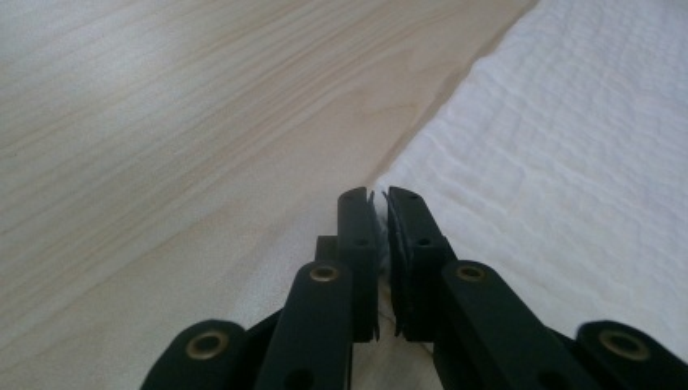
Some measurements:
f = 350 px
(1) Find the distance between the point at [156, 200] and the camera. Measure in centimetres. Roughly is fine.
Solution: Close to 12 centimeters.
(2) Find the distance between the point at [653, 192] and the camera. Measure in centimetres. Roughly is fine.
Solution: Close to 15 centimeters.
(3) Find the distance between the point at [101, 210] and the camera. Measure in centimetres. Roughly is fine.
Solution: Close to 11 centimeters.
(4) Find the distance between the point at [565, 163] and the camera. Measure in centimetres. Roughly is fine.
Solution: Close to 15 centimeters.
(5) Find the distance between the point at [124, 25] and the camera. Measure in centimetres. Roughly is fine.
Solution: Close to 16 centimeters.
